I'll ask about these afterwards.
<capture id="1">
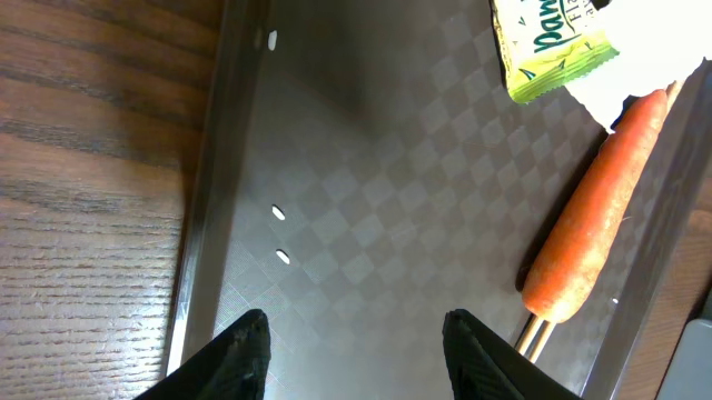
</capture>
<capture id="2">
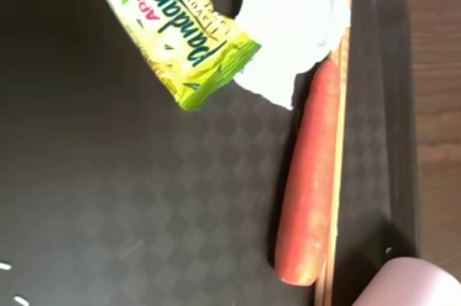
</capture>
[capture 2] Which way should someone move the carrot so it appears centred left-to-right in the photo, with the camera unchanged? left
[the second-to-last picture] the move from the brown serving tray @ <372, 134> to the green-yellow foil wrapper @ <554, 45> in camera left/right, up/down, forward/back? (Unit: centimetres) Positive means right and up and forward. +8.3, +4.4, +1.7
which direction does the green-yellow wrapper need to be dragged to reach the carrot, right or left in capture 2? right
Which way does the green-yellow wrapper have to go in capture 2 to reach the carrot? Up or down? down
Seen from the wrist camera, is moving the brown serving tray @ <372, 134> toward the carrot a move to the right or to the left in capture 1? right
